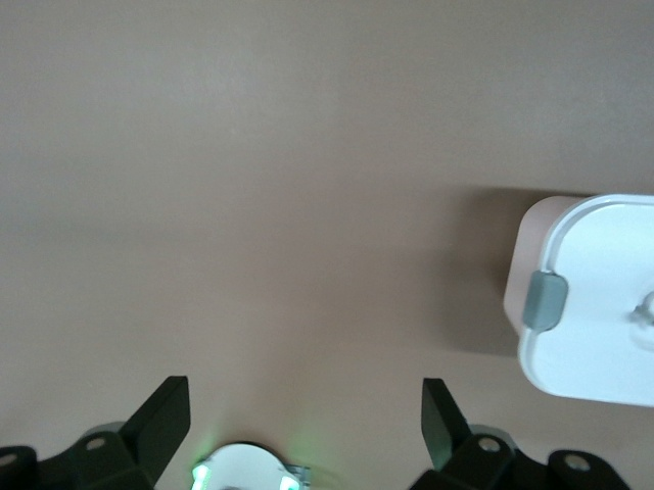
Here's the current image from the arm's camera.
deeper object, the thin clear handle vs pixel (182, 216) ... Not in the image
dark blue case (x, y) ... Not in the image
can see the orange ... No
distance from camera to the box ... 16 inches
